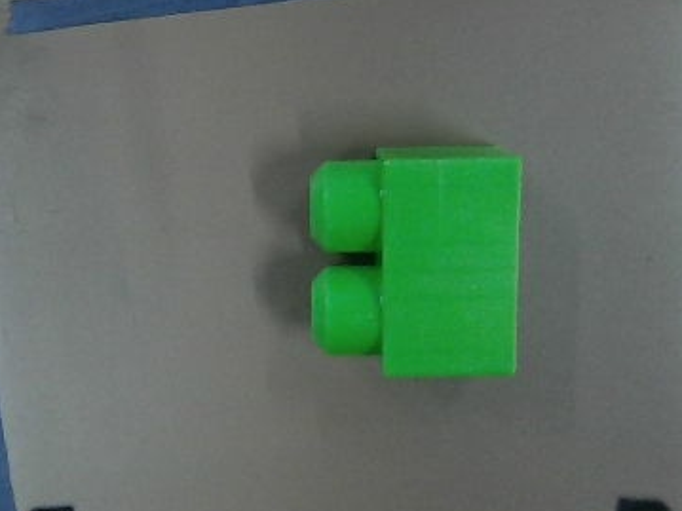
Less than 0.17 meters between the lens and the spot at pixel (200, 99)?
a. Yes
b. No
b. No

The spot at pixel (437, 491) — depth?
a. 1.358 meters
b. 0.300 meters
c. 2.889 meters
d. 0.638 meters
b. 0.300 meters

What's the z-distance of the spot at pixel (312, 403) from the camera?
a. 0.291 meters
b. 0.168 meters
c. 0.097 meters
a. 0.291 meters

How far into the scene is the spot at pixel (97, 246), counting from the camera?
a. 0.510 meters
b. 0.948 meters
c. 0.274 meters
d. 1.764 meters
c. 0.274 meters

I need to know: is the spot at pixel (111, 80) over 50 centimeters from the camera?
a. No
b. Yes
a. No

